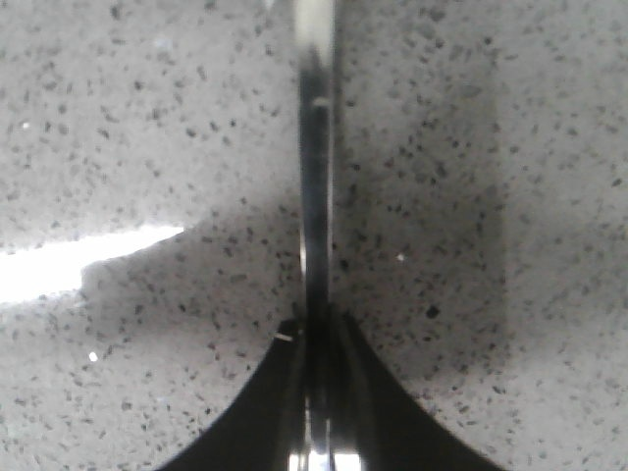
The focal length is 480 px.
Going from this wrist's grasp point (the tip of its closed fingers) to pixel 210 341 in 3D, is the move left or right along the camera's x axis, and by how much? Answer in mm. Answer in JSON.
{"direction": "left", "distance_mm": 28}

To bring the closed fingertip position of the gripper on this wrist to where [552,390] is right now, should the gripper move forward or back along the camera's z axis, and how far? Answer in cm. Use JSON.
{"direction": "forward", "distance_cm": 1.8}

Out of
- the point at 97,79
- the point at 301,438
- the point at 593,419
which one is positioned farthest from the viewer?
the point at 593,419

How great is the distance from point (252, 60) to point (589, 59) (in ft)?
0.258

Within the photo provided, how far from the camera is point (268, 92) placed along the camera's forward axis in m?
0.109

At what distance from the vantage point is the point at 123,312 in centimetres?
11.9

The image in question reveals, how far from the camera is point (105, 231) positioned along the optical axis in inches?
4.48

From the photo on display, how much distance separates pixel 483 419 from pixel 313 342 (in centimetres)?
5.5

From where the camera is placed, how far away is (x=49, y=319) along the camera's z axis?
0.118m

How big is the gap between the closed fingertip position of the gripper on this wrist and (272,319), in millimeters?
16

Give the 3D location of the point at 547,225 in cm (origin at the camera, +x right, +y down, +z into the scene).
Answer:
(6.0, 0.0, 12.3)

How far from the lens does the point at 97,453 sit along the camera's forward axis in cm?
12.7

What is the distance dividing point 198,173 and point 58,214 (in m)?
0.033

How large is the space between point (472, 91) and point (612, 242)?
0.181 ft

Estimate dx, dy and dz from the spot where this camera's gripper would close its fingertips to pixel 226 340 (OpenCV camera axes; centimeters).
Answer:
(-2.5, -0.2, 0.6)

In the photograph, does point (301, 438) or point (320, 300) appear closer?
point (301, 438)

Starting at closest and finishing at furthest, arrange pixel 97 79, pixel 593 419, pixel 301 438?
pixel 301 438 → pixel 97 79 → pixel 593 419

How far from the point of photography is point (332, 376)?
0.402 ft

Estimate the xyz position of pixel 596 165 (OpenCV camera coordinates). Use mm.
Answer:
(71, -15, 121)

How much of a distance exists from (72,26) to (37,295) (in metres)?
0.062

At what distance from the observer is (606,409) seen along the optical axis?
0.138 metres

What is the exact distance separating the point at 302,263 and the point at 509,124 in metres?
0.060

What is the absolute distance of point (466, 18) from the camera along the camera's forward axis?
110mm

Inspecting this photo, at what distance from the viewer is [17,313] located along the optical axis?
0.382ft

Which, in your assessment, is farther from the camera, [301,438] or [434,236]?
[434,236]

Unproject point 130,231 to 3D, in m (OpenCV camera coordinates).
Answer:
(-0.043, 0.002, 0.114)
